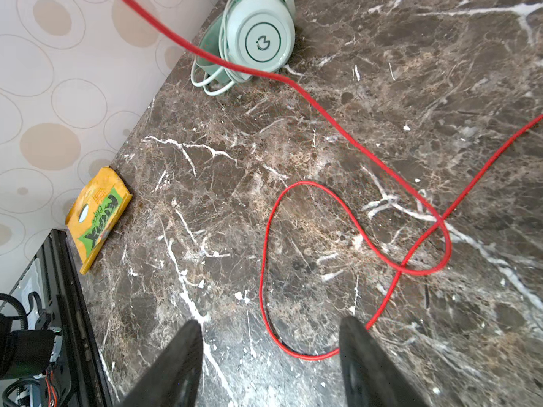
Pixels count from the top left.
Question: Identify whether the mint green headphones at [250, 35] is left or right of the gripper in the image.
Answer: left

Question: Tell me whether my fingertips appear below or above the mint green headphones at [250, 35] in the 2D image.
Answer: below

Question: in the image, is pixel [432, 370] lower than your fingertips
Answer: yes

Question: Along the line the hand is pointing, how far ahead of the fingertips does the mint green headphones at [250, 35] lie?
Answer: 13.6 inches

